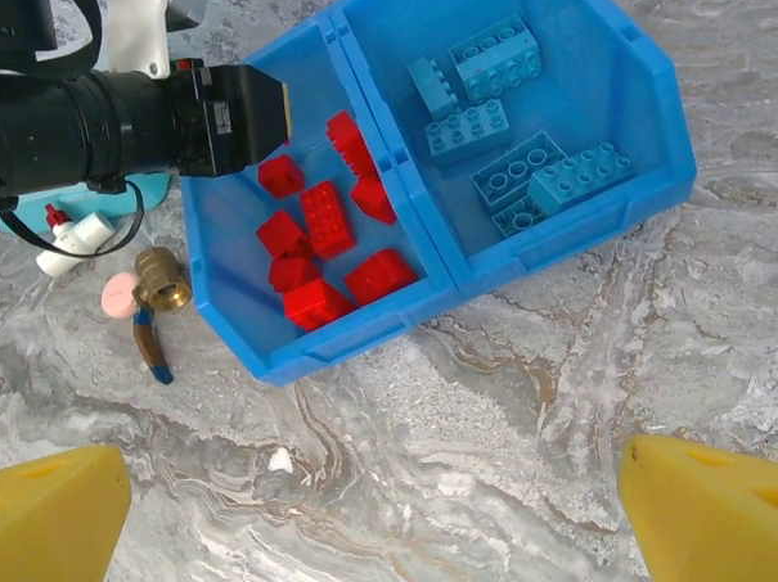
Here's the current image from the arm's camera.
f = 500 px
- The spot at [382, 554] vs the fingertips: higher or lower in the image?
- lower
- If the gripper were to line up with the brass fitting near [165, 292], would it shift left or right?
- left
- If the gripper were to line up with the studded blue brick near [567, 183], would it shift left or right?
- right
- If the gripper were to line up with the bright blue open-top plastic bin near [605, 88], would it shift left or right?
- right
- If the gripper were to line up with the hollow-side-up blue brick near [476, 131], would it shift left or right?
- right
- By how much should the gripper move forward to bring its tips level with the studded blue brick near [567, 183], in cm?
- 25 centimetres
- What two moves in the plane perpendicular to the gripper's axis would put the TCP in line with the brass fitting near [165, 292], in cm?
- left: 19 centimetres / down: 14 centimetres
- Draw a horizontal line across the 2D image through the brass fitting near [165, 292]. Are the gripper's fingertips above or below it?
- below
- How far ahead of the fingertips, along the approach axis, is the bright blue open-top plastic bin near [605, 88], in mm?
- 273 millimetres
